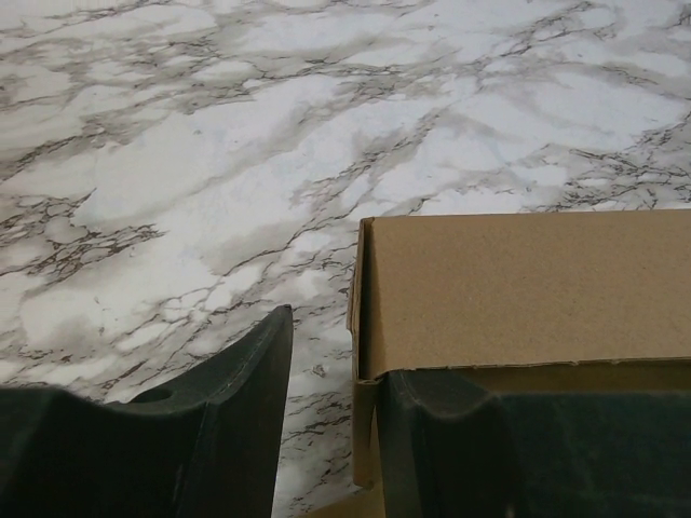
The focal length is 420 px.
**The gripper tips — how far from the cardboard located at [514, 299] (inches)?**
2.6 in

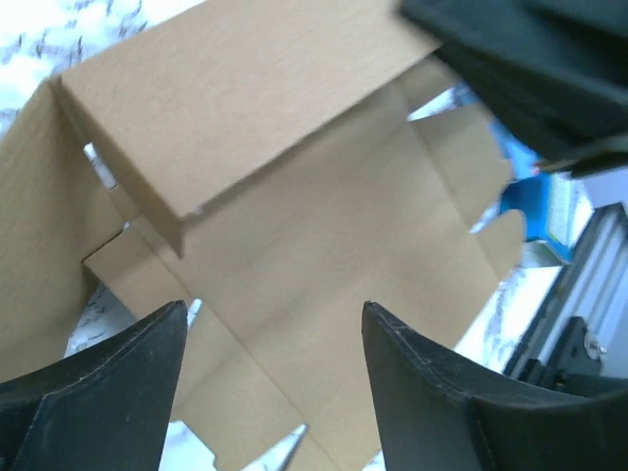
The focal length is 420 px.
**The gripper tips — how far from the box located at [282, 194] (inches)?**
3.6 in

